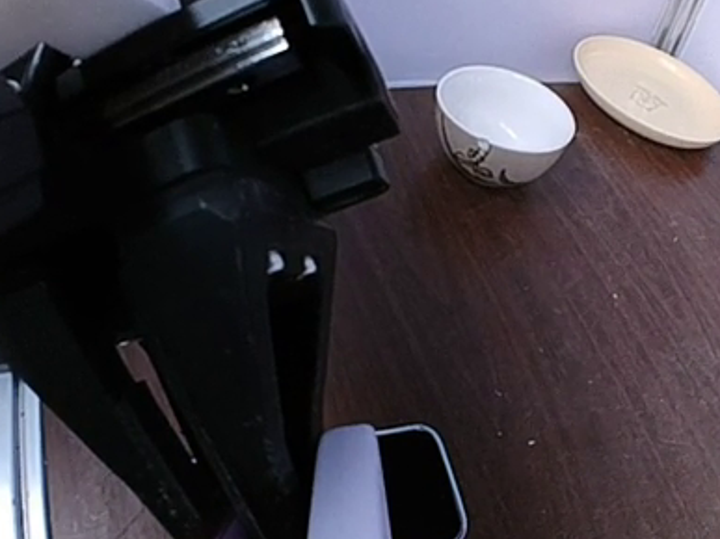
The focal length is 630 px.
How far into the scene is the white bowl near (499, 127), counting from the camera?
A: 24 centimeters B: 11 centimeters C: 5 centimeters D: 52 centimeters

D

